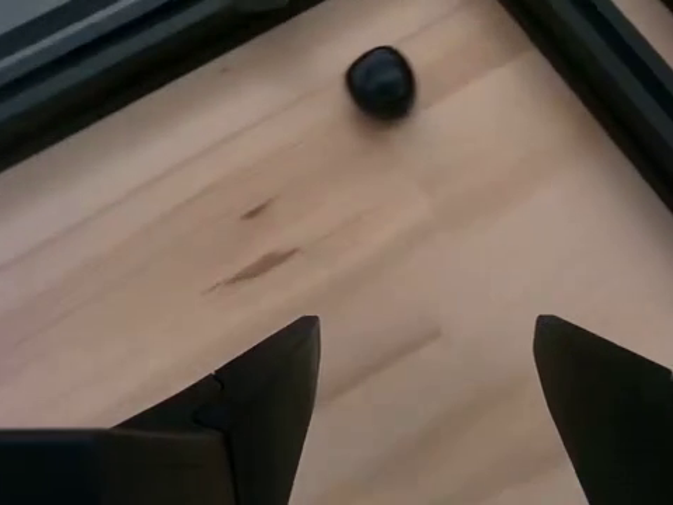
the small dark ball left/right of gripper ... left
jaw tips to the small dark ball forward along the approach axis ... 7.7 cm
